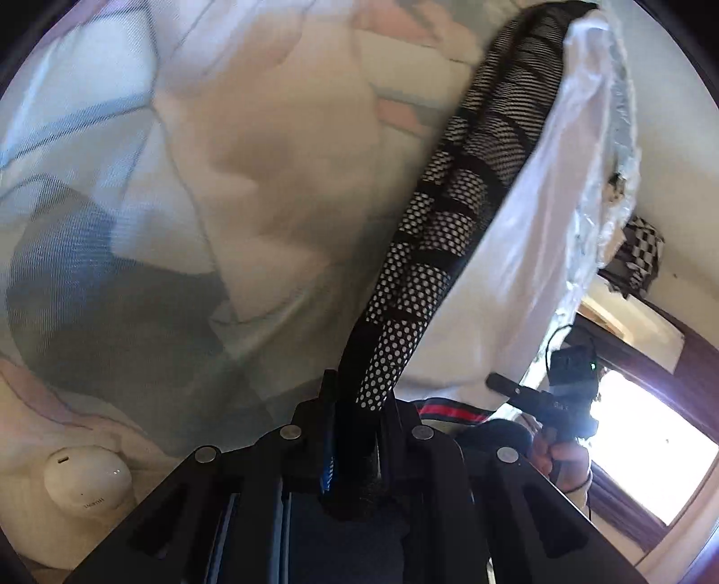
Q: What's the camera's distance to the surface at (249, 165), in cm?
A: 8.6 cm
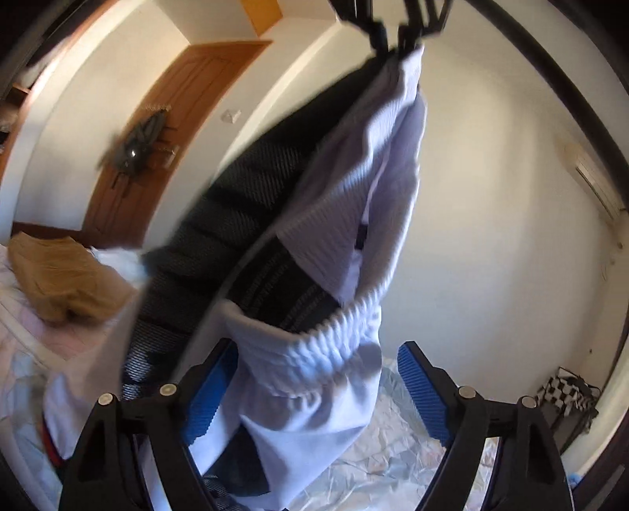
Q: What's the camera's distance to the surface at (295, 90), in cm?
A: 113.6 cm
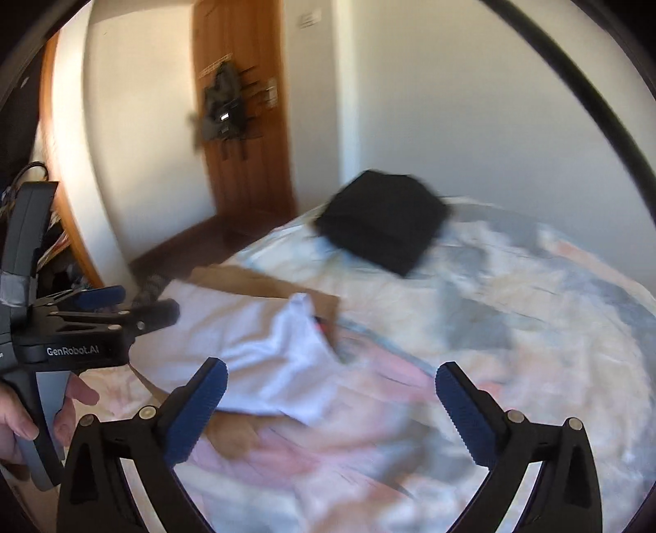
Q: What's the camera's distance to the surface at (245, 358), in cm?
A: 27.0 cm
